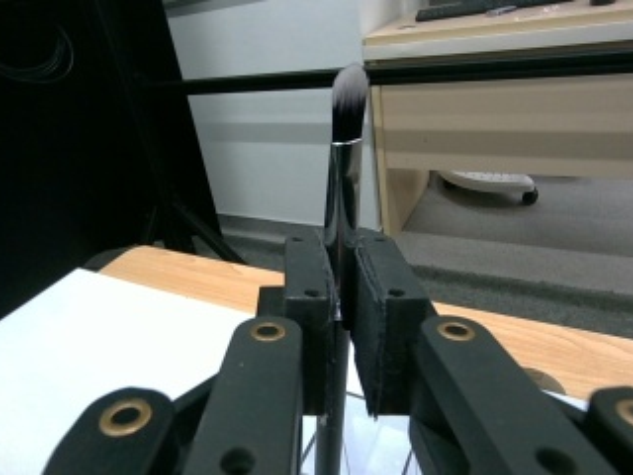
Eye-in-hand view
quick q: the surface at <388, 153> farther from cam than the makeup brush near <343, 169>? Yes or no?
Yes.
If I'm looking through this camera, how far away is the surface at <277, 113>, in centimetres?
The depth is 149.3 cm.
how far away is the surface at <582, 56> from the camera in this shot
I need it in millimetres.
The surface at <582, 56> sits about 804 mm away.
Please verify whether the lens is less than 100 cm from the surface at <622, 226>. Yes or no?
No.
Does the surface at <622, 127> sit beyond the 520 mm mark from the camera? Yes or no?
Yes.
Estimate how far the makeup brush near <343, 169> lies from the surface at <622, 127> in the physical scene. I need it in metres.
Around 1.291 m, point to point.
